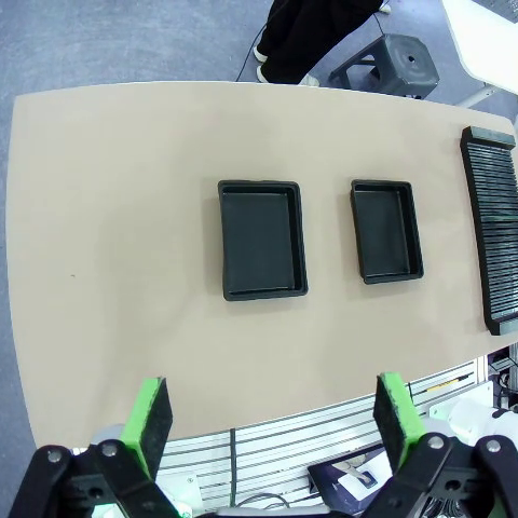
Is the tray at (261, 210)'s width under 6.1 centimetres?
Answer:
nope
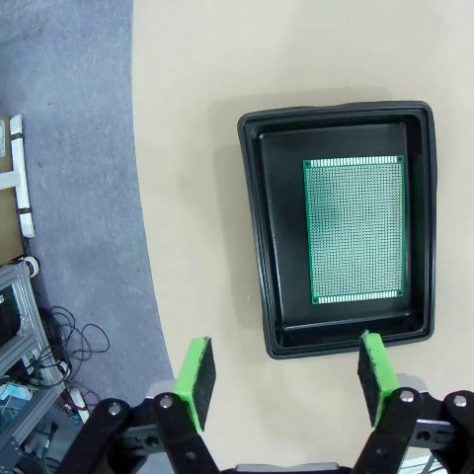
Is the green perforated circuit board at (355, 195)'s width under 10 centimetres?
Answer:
yep
